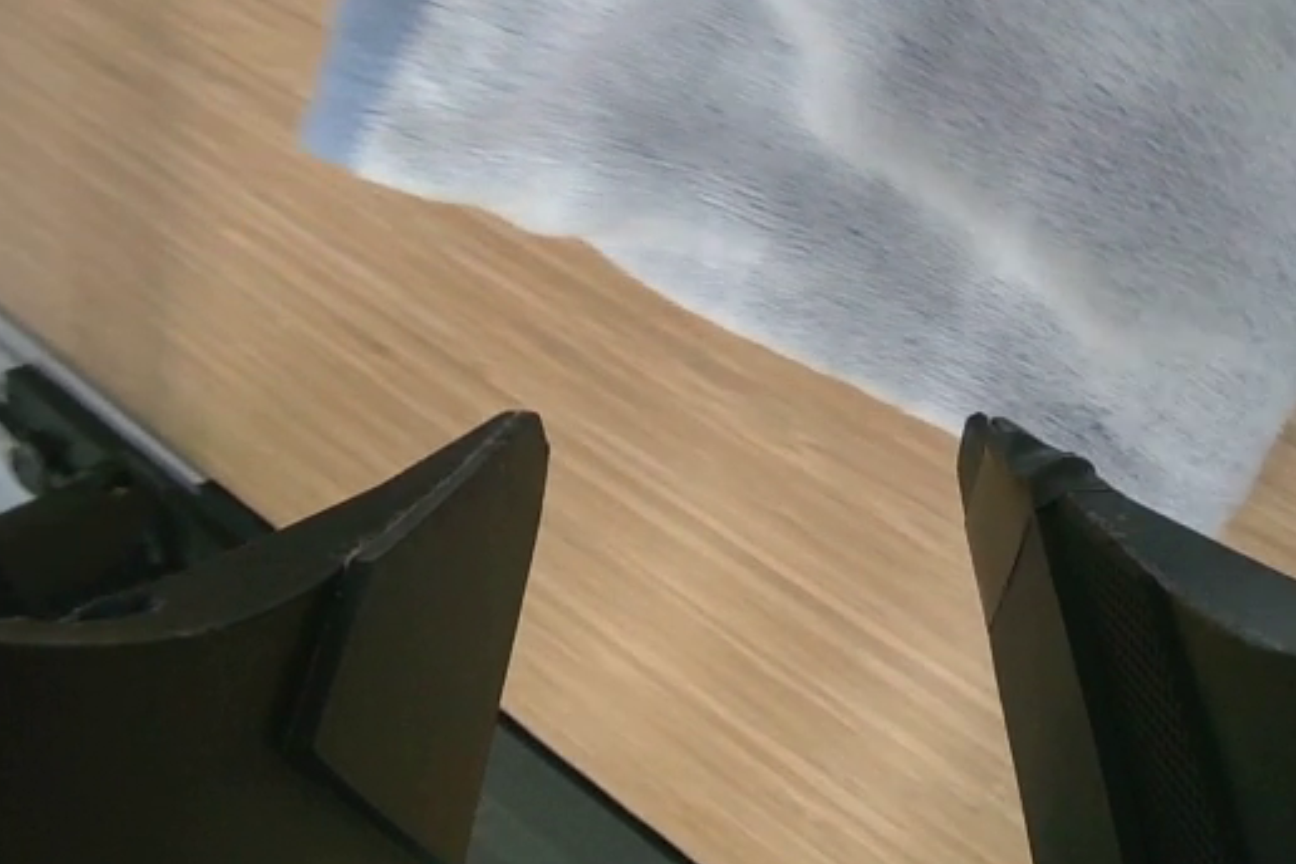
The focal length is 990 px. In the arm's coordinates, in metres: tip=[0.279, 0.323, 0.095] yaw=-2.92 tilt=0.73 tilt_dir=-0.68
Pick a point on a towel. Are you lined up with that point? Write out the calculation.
Towel: at (1005, 61)
Spot straight below the gripper: (945, 285)
Offset right in the picture ≈ 0.010 m
Offset up in the picture ≈ 0.050 m
Picture right, in the arm's axes = (cos(yaw), sin(yaw)) = (cos(-2.92), sin(-2.92)) = (-0.976, -0.220)
Picture up, in the arm's axes = (-sin(yaw), cos(yaw)) = (0.220, -0.976)
Move = offset right · picture right + offset up · picture up = 0.010 · (-0.976, -0.220) + 0.050 · (0.220, -0.976) = (0.001, -0.051) m
New position = tip + move = (0.279, 0.323) + (0.001, -0.051) = (0.280, 0.272) m
Length of the move = √(0.001² + (-0.051)²) = 0.051 m
Lined up (within 0.02 m)? 0.051 ≥ 0.02, so no
